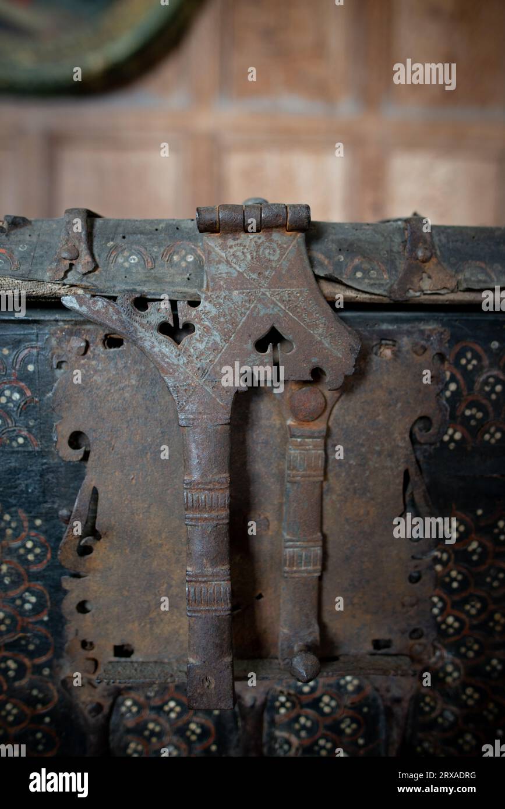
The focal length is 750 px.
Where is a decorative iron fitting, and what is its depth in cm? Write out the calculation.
Pixel: (208, 400)
Endpoints: (220, 708), (253, 202)
Apparent size = √((253 − 220)² + (708 − 202)²) = 507 px
Physical size ≈ 22.5 cm
Distance = focal length × physical size / apparent size = 750 × 22.5 / 507 = 33.3 cm
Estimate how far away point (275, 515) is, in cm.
35.6
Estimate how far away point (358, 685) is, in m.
0.37
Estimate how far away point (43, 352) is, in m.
0.34
